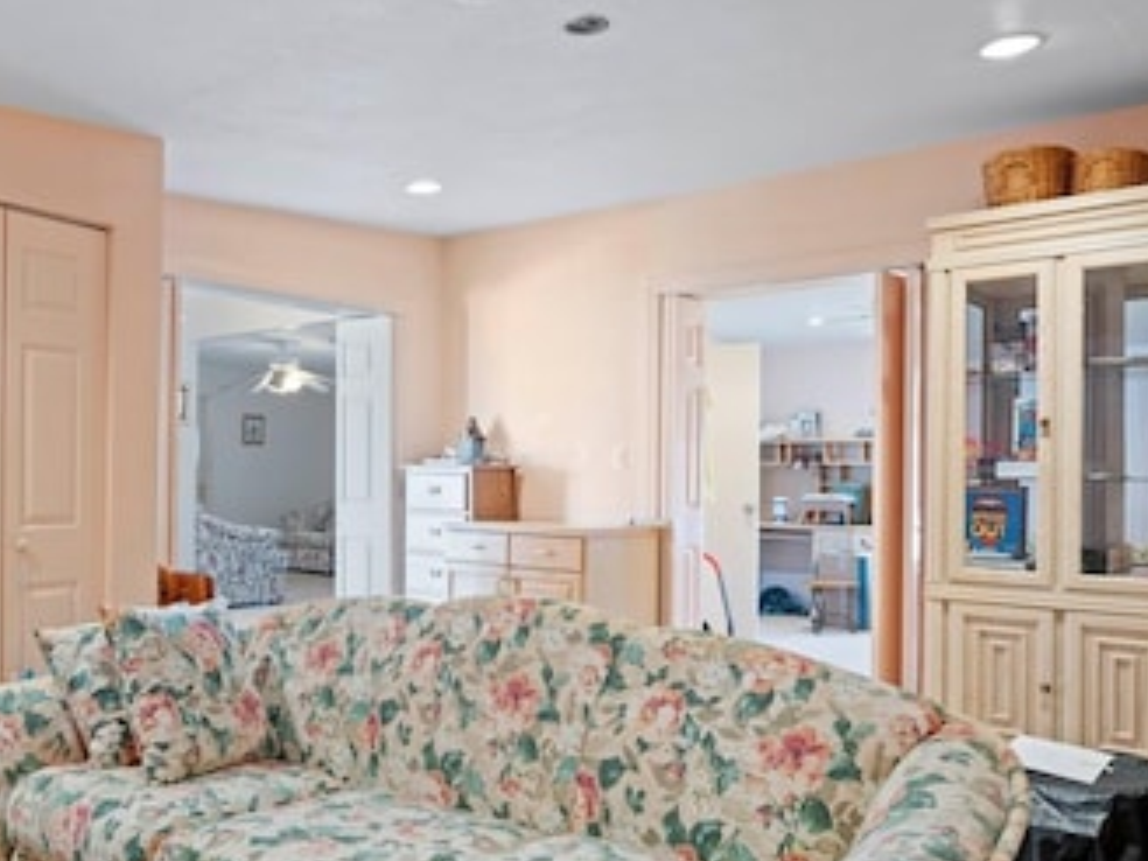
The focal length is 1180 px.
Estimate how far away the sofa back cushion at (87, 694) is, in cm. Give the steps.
Edges: (71, 625), (106, 766)
Actual size ~ 34.4 cm
Size in the image = sqrt((106 - 71)**2 + (766 - 625)**2) = 145 px
Distance from the camera = focal length * actual size / size in the image = 1180 * 34.4 / 145 = 279.9 cm
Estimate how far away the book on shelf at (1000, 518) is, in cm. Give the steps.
Edges: (996, 483), (996, 558)
Actual size ~ 25.2 cm
Size in the image = 558 - 483 = 75 px
Distance from the camera = focal length * actual size / size in the image = 1180 * 25.2 / 75 = 396.5 cm
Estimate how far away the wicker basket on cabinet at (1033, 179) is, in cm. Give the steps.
Edges: (981, 179), (1075, 167)
Actual size ~ 30.4 cm
Size in the image = sqrt((1075 - 981)**2 + (179 - 167)**2) = 95 px
Distance from the camera = focal length * actual size / size in the image = 1180 * 30.4 / 95 = 377.6 cm
